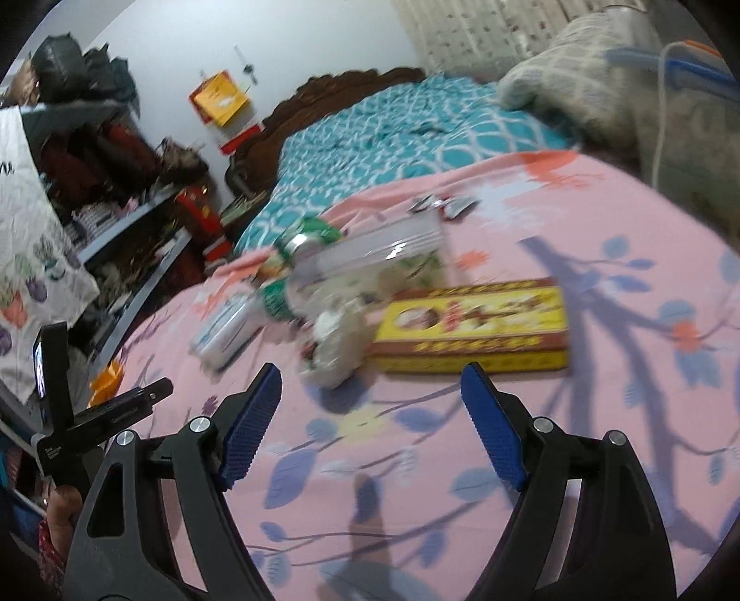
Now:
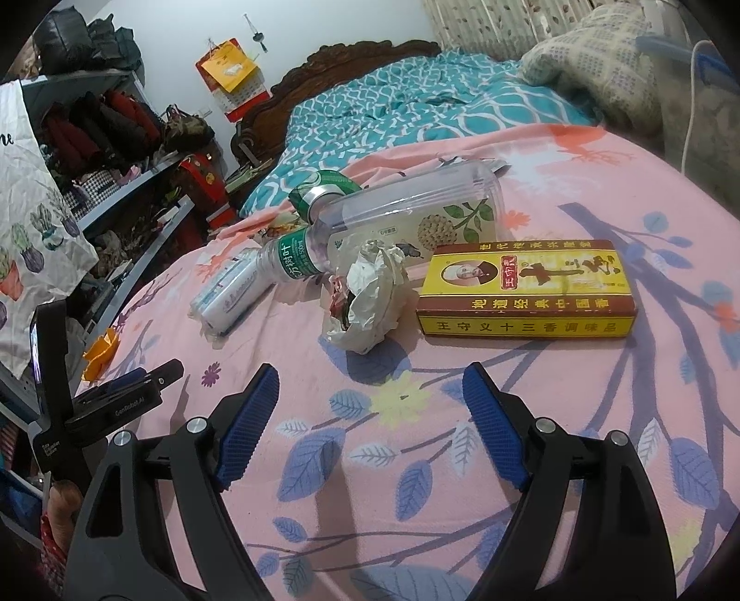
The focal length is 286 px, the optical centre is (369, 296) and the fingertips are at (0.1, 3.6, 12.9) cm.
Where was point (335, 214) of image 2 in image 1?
[310, 266]
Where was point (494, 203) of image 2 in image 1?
[443, 252]
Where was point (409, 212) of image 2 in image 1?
[370, 265]
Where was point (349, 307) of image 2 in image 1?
[314, 352]
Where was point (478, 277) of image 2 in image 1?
[426, 321]
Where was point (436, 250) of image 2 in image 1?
[394, 297]
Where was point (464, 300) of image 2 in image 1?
[411, 343]
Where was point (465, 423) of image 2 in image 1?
[410, 446]
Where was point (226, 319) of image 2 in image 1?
[222, 357]
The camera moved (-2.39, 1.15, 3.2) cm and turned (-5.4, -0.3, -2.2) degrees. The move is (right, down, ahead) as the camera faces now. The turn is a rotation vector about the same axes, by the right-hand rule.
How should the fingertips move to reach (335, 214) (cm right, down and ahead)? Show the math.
Same point in image 1: (310, 266)
Lens distortion: small
With the camera's turn undone = (310, 266) rotated by (5.4, 0.3, 2.2) degrees = (312, 236)
Shift in x = 312 - 335 = -23 px
Pixels from centre = 312 - 369 = -57 px
Depth = (focal length × move right - pixels from centre × move ahead) / shift = (286 × (-2.39) - (-57) × 3.2) / (-23) = (-683.54 - (-182.4)) / (-23) = -501.14 / (-23) = 21.8 cm
Right of the camera ≈ -2.8 cm
Down from the camera ≈ -6.5 cm
From the fingertips = (right, down, depth) - fingertips = (-2.8, -6.5, 21.8) - (0.1, 3.6, 12.9) = (-2.9, -10.1, 8.9) cm
Is that point where the fingertips would close? no
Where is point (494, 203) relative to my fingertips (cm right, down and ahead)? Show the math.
Same point in image 1: (443, 252)
Lens distortion: too large to triangulate
Estimated depth ≈ 16.4 cm
Right of the camera ≈ 8.0 cm
Down from the camera ≈ -6.0 cm
From the fingertips = (right, down, depth) - fingertips = (8.0, -6.0, 16.4) - (0.1, 3.6, 12.9) = (7.9, -9.6, 3.5) cm
Is that point where the fingertips would close? no
